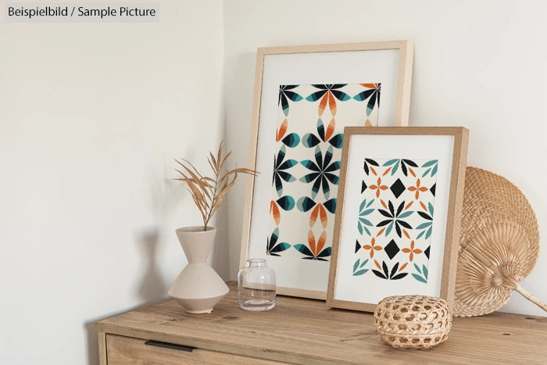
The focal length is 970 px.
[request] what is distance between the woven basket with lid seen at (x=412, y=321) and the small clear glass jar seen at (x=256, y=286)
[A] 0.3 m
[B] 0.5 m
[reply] [B] 0.5 m
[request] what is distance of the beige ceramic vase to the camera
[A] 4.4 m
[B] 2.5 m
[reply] [B] 2.5 m
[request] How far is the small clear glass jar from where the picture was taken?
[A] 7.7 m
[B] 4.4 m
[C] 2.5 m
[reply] [C] 2.5 m
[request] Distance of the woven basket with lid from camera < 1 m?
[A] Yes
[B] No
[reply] [B] No
